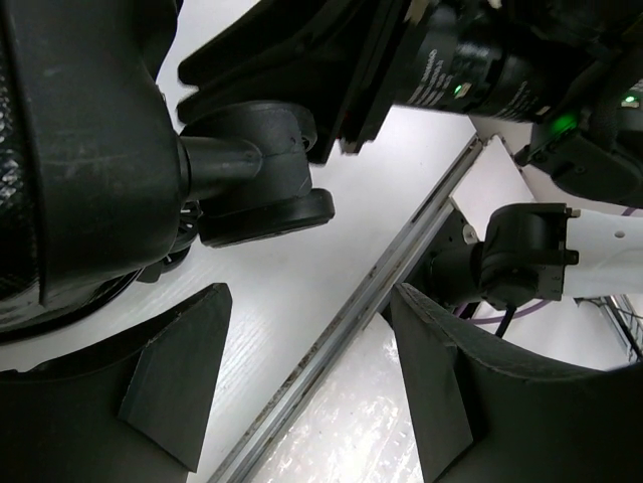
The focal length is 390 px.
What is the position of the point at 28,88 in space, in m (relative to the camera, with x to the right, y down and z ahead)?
(-0.049, -0.026, 0.064)

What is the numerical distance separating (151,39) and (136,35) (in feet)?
0.055

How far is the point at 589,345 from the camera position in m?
0.668

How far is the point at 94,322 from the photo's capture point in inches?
9.66

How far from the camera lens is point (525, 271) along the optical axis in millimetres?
329

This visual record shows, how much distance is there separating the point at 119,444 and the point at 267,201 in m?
0.074

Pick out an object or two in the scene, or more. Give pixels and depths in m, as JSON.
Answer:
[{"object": "metal rail", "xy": [372, 302], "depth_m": 0.391}, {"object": "suitcase wheel", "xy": [263, 213], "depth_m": 0.124}]

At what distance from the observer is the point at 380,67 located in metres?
0.176

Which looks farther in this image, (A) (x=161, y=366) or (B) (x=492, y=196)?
(B) (x=492, y=196)

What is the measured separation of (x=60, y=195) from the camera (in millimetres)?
67

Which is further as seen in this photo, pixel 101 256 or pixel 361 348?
pixel 361 348

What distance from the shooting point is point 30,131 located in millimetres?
63

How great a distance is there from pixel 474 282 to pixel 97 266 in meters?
0.371

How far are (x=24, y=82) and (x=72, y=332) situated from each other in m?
0.217

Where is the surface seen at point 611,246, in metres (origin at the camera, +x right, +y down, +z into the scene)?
(0.225, -0.001, 0.305)

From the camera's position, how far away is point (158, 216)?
0.085 metres

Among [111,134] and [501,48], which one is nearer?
[111,134]

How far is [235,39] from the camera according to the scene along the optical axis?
202 millimetres
